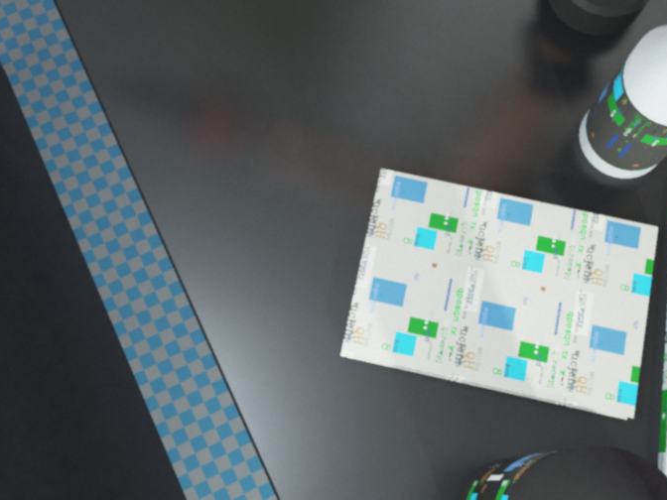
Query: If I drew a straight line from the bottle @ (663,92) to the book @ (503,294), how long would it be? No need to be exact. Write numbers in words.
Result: sixteen centimetres
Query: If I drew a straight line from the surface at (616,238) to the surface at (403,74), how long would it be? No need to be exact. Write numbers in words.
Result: nineteen centimetres
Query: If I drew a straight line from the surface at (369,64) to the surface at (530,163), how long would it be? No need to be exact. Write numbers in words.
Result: fourteen centimetres
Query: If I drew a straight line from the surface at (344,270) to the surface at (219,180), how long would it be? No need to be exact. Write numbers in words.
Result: eleven centimetres
